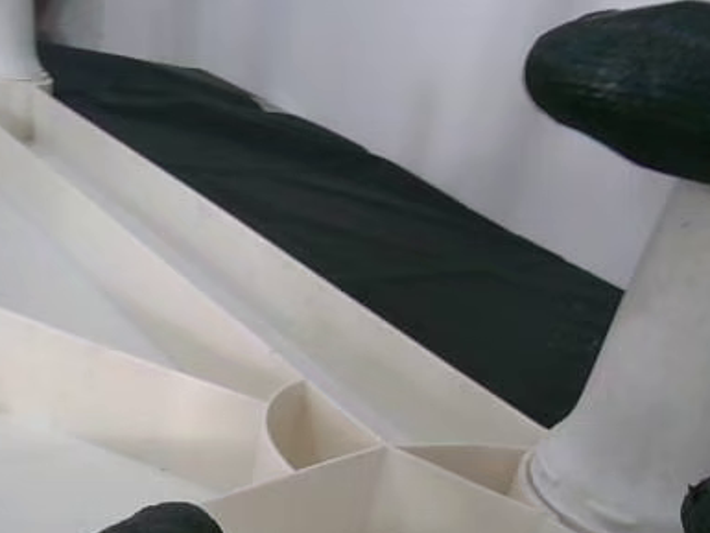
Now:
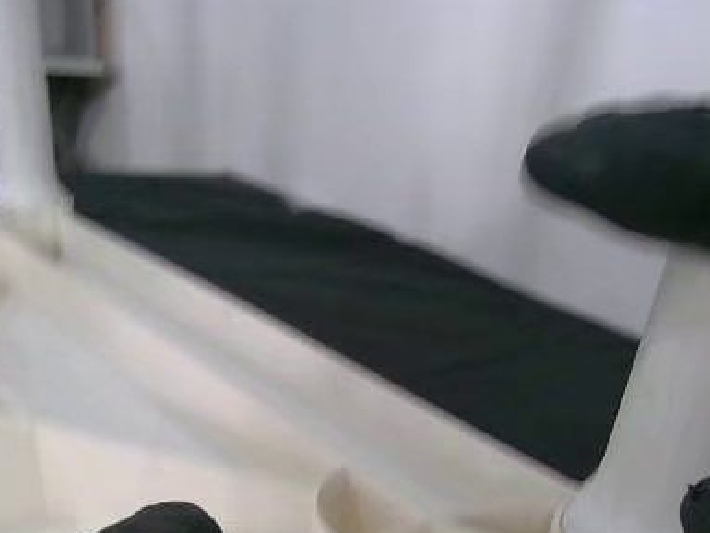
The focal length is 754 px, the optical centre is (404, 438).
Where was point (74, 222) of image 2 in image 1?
[48, 100]
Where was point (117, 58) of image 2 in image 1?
out of view
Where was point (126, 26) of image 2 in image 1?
out of view
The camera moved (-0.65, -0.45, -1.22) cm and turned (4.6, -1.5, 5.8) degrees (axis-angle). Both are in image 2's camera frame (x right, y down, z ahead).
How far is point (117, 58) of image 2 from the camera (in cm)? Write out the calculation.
Same point in image 1: out of view, so can't triangulate
Depth by eye ~ 90.3 cm
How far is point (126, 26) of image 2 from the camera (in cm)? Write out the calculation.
Same point in image 1: out of view, so can't triangulate
Depth by eye ~ 88.6 cm
